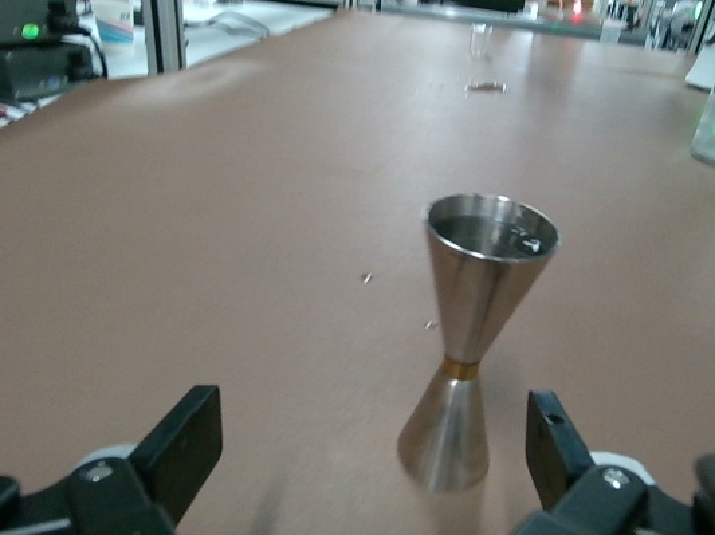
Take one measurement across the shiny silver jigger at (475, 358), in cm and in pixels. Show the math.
True size ≈ 12.7 cm
Edges: (460, 489), (495, 196)
Size in pixels = sqrt((495 - 460)^2 + (489 - 196)^2) = 295 px
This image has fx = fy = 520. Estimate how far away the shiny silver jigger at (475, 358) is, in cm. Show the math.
Distance from the camera = focal length * true size / size in pixels = 520 * 12.7 / 295 = 22.4 cm
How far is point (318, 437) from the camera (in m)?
0.236
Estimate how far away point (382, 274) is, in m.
0.361
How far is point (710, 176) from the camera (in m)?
0.623
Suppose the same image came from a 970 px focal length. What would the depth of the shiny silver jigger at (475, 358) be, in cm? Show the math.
Distance from the camera = focal length * true size / size in pixels = 970 * 12.7 / 295 = 41.8 cm
